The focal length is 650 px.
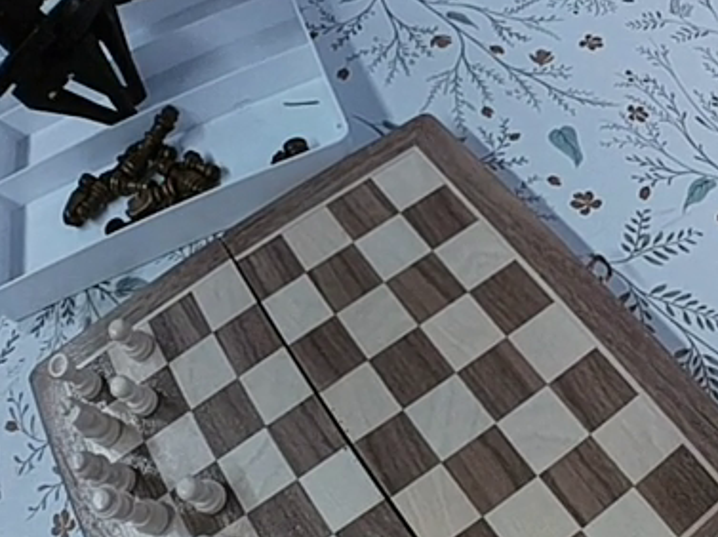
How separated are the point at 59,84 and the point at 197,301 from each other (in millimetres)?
184

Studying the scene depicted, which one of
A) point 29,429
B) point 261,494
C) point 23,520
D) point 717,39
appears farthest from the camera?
point 717,39

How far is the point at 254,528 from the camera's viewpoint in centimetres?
27.7

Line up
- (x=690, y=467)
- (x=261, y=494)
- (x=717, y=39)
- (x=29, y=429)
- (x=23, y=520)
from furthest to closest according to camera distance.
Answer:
(x=717, y=39), (x=29, y=429), (x=23, y=520), (x=261, y=494), (x=690, y=467)

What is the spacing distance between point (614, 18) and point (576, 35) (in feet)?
0.122

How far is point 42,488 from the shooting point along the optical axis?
1.103 feet

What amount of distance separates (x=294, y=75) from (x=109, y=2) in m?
0.138

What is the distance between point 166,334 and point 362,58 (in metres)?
0.243

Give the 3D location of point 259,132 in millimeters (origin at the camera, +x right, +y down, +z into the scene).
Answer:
(-68, -92, 433)

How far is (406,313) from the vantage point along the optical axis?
316 mm

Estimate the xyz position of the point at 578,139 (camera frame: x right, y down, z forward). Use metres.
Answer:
(0.134, -0.080, 0.379)

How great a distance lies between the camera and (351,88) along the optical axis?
440mm

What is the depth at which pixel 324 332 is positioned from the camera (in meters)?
0.319

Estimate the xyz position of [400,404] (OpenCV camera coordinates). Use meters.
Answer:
(0.019, 0.062, 0.293)

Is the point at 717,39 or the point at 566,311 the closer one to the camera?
the point at 566,311

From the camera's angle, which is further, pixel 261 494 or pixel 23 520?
pixel 23 520

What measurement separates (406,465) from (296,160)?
0.595ft

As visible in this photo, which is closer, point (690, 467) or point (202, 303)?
point (690, 467)

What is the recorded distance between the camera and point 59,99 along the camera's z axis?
0.406 m

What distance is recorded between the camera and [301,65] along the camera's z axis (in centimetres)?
43.8

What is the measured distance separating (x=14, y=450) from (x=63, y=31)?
0.257 m

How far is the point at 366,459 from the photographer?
28.3 cm

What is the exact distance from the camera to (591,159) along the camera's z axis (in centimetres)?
36.9
